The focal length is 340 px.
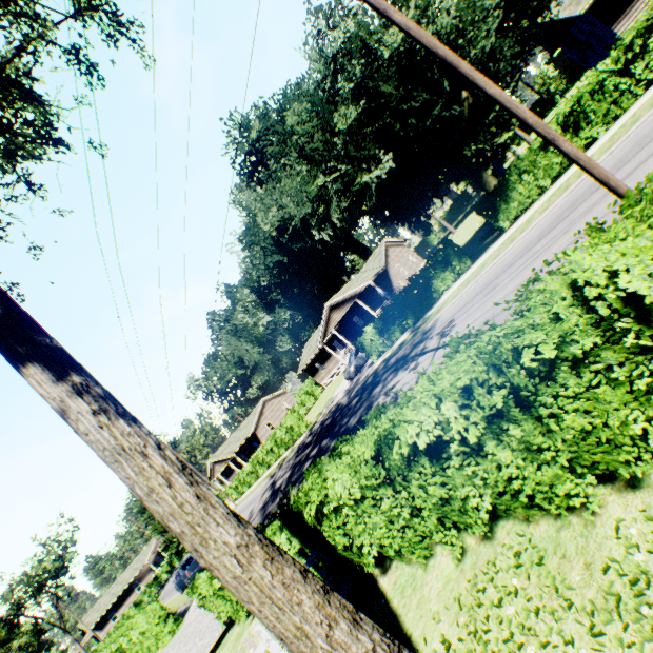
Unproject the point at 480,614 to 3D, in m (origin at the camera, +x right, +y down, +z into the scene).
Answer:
(1.81, 3.37, 3.91)

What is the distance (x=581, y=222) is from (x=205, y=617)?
20926 millimetres

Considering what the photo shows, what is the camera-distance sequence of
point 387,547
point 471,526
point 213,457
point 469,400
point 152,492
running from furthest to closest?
point 213,457 > point 387,547 > point 471,526 > point 152,492 > point 469,400

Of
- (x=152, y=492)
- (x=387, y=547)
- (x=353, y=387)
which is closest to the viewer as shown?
(x=152, y=492)

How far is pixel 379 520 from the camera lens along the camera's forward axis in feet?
17.0

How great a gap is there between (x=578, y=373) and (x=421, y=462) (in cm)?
208

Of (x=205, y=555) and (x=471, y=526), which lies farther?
(x=471, y=526)

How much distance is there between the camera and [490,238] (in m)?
20.9

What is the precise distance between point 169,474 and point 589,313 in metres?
4.74

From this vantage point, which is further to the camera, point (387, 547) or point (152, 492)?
point (387, 547)

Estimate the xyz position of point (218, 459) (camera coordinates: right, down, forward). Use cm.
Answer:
(-1608, 1985, 5013)

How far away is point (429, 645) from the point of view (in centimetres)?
420

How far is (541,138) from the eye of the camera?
4.98 metres

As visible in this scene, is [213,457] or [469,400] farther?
[213,457]

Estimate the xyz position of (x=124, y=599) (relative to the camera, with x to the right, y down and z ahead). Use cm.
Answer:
(-3617, 4902, 6015)

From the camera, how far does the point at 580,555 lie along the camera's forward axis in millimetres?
3430

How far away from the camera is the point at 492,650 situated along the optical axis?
346 cm

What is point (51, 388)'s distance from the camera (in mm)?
4173

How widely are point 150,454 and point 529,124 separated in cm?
687

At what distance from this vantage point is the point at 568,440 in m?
3.23

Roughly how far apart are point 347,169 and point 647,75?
40.4 ft

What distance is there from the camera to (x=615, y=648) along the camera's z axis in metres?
2.65

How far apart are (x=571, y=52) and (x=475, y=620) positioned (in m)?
38.2
